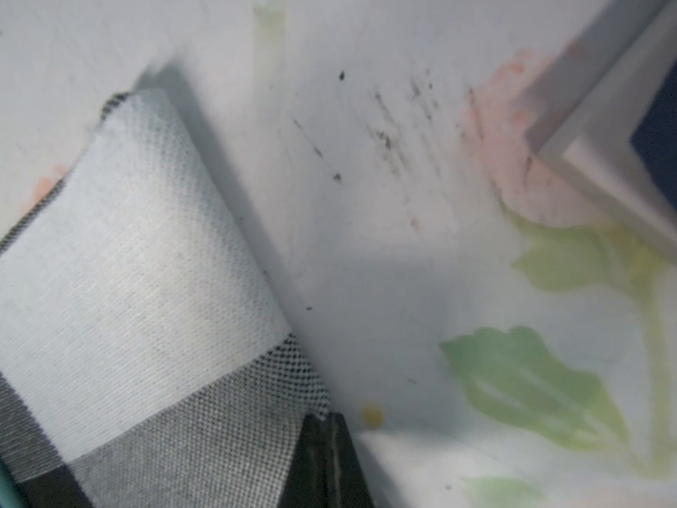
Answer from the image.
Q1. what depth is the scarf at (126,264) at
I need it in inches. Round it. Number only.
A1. 3

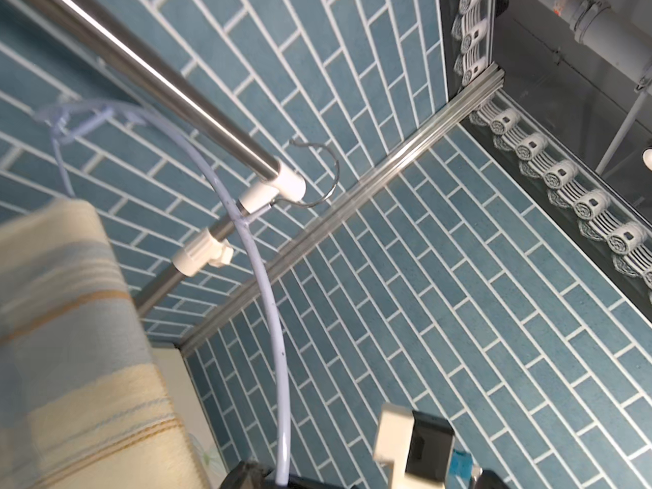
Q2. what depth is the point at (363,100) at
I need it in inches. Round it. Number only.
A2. 25

